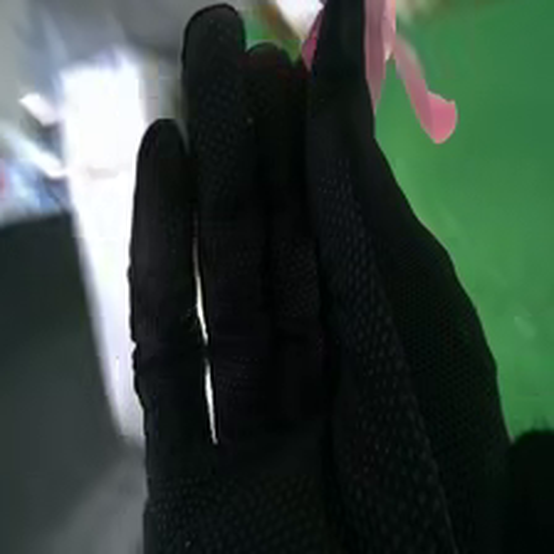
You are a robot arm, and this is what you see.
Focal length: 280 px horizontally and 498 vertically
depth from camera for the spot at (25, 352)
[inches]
Relative to the camera, the spot at (25, 352) sits at a depth of 20.7 in.
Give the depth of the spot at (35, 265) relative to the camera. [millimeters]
The distance between the lens and the spot at (35, 265) is 546 mm.
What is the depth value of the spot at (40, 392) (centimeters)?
The distance between the lens and the spot at (40, 392) is 54.3 cm.
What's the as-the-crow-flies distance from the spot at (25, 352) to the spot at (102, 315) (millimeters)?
From the spot at (25, 352) to the spot at (102, 315) it is 140 mm.
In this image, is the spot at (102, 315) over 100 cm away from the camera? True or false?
false
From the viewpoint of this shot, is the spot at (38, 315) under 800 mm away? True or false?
true
